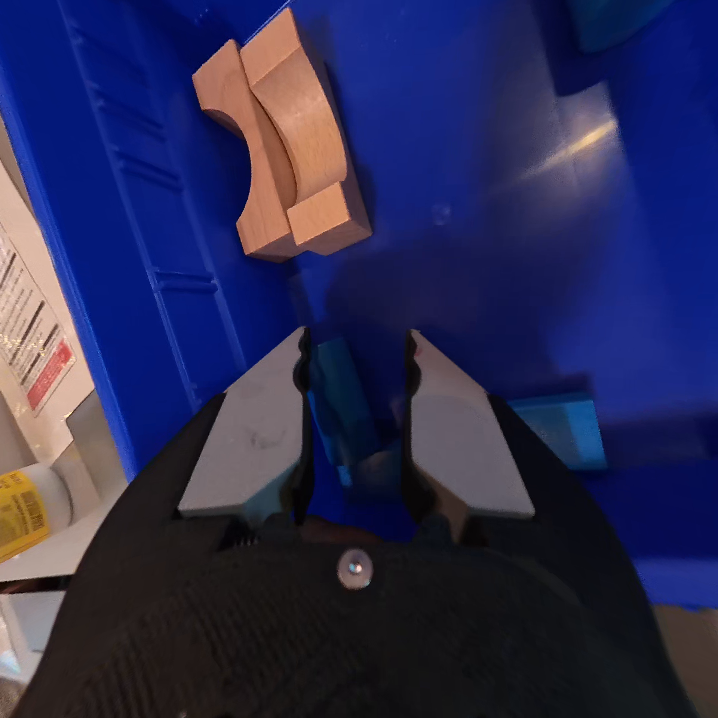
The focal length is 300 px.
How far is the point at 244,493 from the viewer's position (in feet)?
0.213

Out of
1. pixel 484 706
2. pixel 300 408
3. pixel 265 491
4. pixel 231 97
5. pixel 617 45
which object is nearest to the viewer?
pixel 484 706

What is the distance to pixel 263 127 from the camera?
0.143m

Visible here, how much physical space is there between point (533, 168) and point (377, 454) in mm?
152

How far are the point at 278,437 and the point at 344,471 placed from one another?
0.102m

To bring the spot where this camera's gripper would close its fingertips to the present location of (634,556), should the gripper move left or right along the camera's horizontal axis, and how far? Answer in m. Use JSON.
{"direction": "right", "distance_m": 0.086}

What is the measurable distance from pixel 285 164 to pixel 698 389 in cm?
20.5

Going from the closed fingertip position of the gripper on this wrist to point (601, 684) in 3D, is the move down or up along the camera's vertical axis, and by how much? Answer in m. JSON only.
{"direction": "down", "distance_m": 0.056}

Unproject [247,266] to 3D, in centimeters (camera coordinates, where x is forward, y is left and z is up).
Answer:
(15.6, 5.8, 4.8)

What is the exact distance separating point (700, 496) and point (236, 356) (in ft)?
0.608

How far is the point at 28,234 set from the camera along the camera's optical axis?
281mm

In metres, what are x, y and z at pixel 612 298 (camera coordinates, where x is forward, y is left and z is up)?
(0.123, -0.104, 0.025)

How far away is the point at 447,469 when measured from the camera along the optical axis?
0.071 metres

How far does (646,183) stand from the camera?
114 mm

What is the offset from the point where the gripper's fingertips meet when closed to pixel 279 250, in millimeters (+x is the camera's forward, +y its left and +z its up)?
(7, 42, 43)

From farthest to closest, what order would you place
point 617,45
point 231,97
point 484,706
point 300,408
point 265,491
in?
point 231,97
point 617,45
point 300,408
point 265,491
point 484,706

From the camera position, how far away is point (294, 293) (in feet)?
0.589

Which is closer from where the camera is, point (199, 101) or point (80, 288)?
point (80, 288)

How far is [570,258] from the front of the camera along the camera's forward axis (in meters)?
0.126

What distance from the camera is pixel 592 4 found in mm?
95

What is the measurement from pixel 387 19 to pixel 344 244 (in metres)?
0.101

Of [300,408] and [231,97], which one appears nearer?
[300,408]

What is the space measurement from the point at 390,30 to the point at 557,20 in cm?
6.9

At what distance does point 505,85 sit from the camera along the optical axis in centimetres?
12.6

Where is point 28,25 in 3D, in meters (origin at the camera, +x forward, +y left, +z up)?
(0.101, 0.111, 0.112)

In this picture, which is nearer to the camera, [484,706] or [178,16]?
[484,706]

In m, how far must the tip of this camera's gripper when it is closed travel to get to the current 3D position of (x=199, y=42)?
0.173
